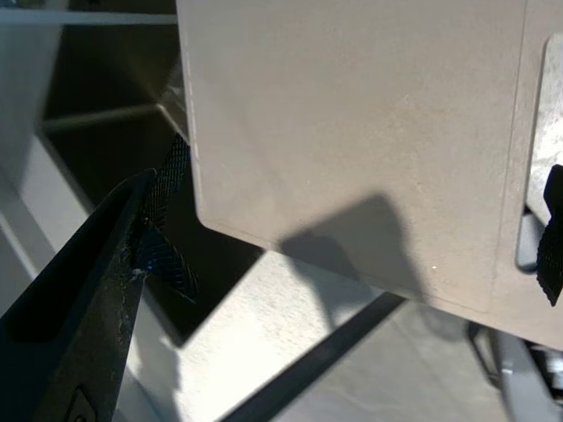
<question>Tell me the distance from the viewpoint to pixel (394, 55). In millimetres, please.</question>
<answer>Its depth is about 358 mm.</answer>
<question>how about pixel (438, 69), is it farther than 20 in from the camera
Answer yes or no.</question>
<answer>No</answer>
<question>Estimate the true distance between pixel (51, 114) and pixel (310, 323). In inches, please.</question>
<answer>Around 20.9 in.</answer>
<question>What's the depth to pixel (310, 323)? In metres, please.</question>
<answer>Roughly 0.510 m from the viewpoint.</answer>
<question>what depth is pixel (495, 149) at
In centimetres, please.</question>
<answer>Looks like 32.7 cm.</answer>
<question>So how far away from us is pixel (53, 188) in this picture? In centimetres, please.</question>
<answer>The camera is 79.4 cm from pixel (53, 188).</answer>
